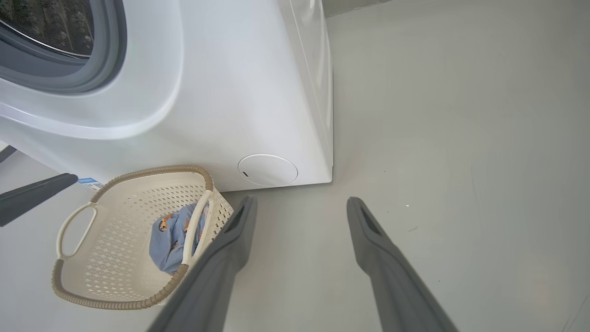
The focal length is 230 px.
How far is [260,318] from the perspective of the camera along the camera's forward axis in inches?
13.41

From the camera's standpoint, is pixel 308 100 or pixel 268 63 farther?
pixel 308 100

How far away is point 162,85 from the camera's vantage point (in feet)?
0.912

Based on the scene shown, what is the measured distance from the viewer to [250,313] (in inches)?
13.74

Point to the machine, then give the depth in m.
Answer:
(239, 92), 0.263 m

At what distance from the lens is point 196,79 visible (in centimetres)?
25.1

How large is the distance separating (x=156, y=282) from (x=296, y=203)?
0.322 m

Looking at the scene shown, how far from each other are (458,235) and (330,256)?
7.58 inches

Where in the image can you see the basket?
(115, 301)

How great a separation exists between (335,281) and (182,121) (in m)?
0.323

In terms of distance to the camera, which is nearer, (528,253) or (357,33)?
(528,253)

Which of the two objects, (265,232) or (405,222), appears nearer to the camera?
(405,222)

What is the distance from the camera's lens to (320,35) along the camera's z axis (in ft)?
1.372

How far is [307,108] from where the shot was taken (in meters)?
0.277

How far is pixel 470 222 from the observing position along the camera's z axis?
330mm

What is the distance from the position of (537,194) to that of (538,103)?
197mm

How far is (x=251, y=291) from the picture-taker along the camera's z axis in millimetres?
367

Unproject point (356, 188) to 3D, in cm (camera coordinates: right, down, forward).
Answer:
(11.0, 4.8, 41.6)

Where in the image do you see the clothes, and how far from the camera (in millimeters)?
(173, 237), 454 millimeters

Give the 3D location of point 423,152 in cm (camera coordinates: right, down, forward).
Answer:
(23.7, -1.8, 41.7)
